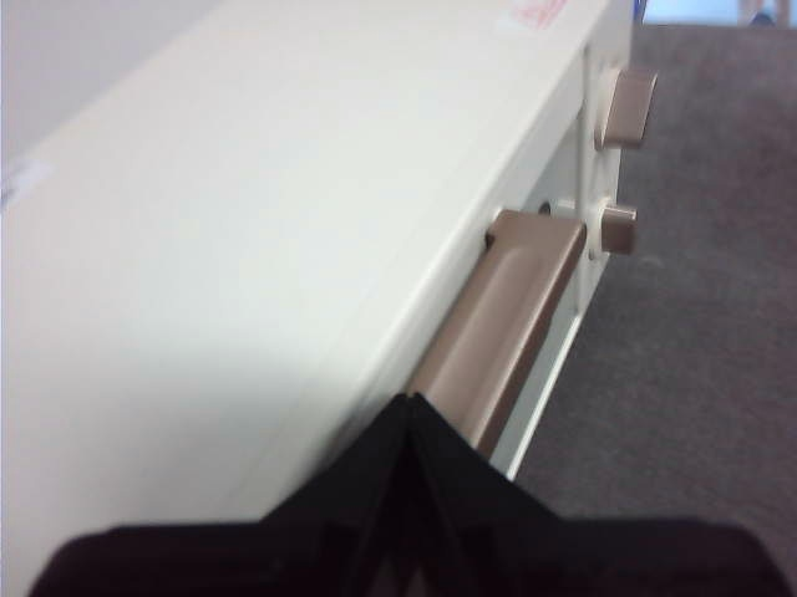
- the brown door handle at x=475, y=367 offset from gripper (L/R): Right: 0.016 m
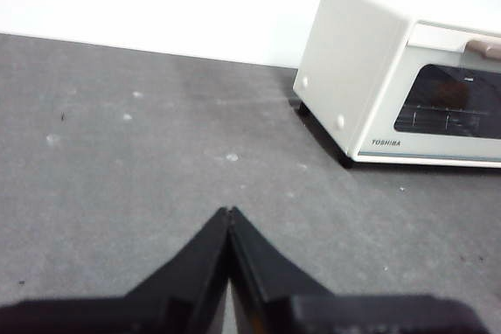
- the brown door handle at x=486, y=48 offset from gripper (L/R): Right: 0.268 m
